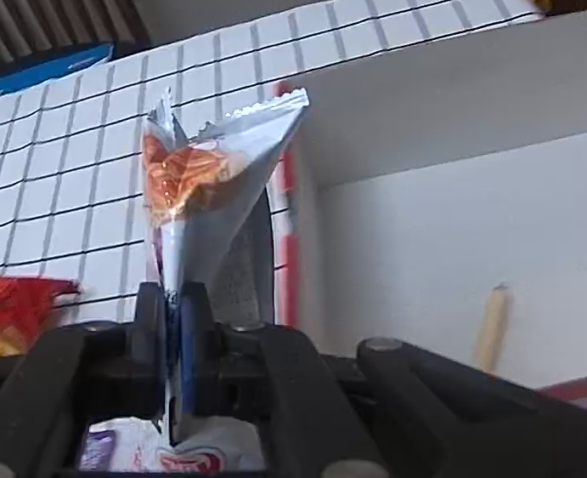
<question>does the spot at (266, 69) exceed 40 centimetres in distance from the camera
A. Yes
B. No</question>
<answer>A.</answer>
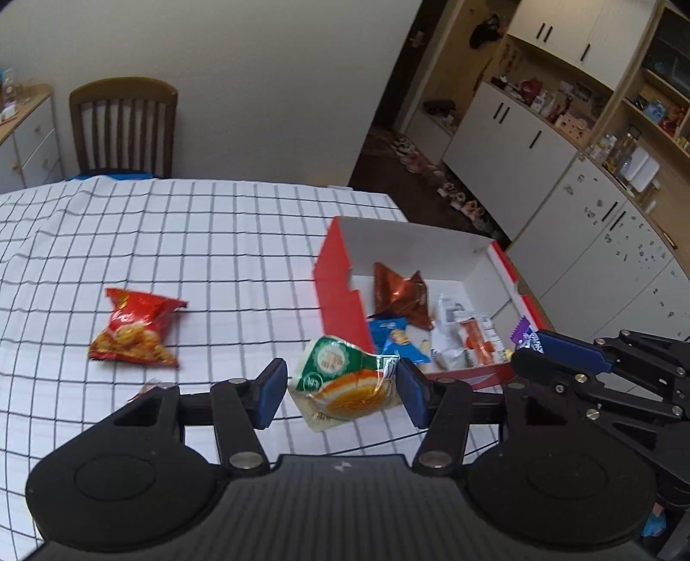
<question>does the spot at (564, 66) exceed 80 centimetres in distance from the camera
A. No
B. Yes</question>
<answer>B.</answer>
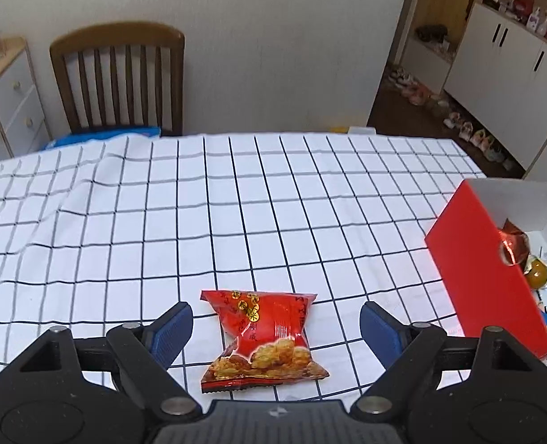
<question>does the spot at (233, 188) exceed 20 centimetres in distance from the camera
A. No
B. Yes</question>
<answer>B.</answer>
